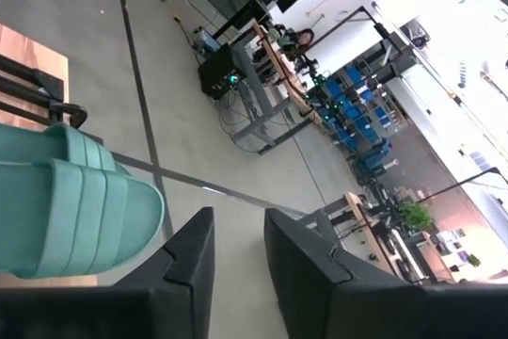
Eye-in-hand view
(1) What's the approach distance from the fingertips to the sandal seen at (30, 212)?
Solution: 5.3in or so.
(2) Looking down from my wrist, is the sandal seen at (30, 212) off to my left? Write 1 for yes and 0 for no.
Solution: 1
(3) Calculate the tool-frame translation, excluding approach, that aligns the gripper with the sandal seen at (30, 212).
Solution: The gripper should go 6.8in left and 2.9in down.
